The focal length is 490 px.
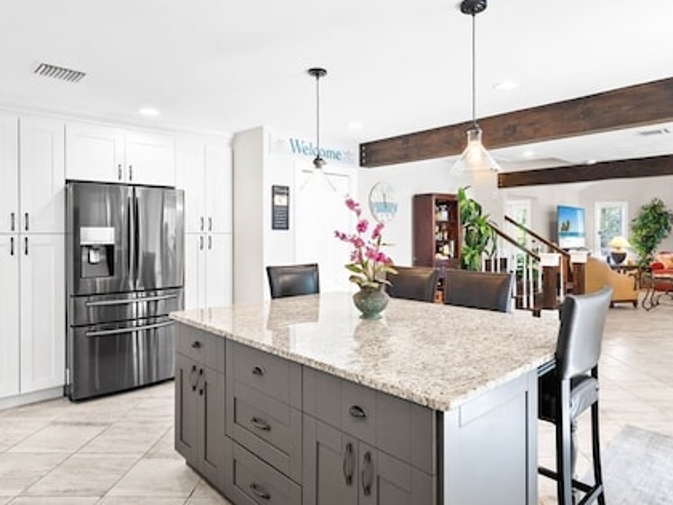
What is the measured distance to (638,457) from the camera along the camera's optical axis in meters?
2.83

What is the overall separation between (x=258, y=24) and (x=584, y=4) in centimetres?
153

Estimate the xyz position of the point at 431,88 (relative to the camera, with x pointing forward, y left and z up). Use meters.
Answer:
(3.49, -0.68, 1.17)

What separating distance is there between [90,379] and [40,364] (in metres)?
0.40

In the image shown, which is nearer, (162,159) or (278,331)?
(278,331)

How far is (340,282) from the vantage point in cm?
540

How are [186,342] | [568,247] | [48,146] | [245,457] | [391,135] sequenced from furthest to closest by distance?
[568,247]
[391,135]
[48,146]
[186,342]
[245,457]

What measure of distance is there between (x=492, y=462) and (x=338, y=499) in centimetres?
53

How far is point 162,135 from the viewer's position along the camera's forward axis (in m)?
4.52

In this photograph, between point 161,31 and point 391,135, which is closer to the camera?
point 161,31

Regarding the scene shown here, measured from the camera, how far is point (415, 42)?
8.66ft

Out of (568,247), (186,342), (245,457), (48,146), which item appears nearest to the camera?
(245,457)

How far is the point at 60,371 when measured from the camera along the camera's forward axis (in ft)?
13.4

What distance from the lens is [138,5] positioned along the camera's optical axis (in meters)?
2.26

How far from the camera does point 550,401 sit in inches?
74.0

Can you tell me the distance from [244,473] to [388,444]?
1045 mm

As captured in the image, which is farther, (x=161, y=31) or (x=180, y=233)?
(x=180, y=233)

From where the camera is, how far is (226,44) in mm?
2703

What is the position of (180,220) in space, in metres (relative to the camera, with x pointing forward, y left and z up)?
(4.42, 1.38, 0.29)

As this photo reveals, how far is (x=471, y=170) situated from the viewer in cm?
260

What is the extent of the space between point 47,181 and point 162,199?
0.86 meters

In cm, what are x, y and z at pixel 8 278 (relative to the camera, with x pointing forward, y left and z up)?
(383, 248, -19)

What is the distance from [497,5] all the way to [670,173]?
6.00m
